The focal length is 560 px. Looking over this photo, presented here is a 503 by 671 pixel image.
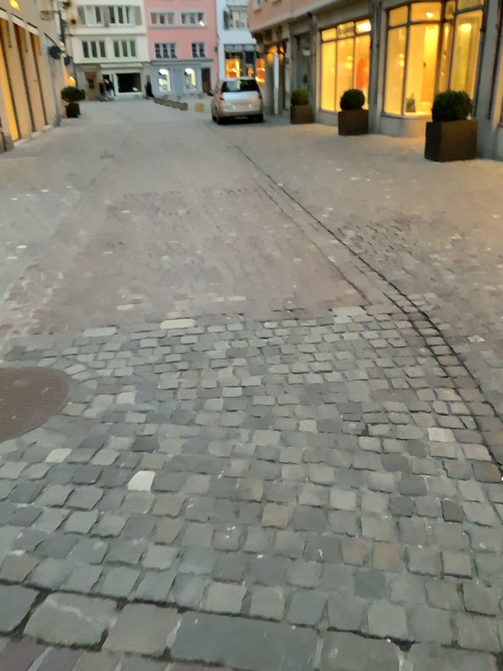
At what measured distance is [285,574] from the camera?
1.62 m

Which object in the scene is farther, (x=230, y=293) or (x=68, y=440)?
(x=230, y=293)

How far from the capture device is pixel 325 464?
210cm

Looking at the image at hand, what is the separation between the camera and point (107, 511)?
188 centimetres

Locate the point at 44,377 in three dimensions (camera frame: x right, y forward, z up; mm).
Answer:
(-1054, 2848, -252)

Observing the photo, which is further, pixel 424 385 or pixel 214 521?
pixel 424 385

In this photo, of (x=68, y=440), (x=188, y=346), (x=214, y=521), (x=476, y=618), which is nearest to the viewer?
(x=476, y=618)

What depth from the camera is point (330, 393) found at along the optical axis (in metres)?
2.60

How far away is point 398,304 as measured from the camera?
3.67m

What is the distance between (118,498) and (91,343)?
4.80ft

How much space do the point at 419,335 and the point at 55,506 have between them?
2.15 meters

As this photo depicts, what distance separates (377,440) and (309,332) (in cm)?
111

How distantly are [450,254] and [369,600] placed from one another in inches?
139

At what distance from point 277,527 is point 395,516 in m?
0.39

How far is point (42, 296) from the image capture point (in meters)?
4.12

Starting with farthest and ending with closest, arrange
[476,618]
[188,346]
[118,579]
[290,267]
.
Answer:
[290,267] → [188,346] → [118,579] → [476,618]

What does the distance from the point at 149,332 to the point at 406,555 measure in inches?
82.1

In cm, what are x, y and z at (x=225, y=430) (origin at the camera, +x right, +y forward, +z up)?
(-10, 233, -43)

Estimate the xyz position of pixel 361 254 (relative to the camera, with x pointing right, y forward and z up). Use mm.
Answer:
(932, 4664, 619)

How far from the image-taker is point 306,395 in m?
2.58

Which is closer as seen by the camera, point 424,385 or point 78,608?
point 78,608

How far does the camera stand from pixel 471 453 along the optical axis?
213 cm

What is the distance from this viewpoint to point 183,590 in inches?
61.9
